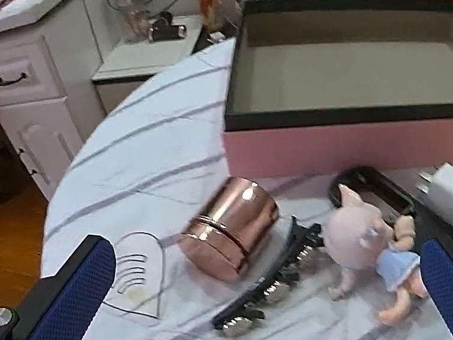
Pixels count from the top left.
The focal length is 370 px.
[request] Seen by the camera, which item is not farther left, the blue dress at [397, 269] or the black hair clip at [270, 283]? Format: JSON
[reply] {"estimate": "the blue dress"}
[request] If this photo were flipped top-to-bottom, would the blue dress at [397, 269] appear to the left or right of the black hair clip at [270, 283]? Format: JSON
[reply] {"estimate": "right"}
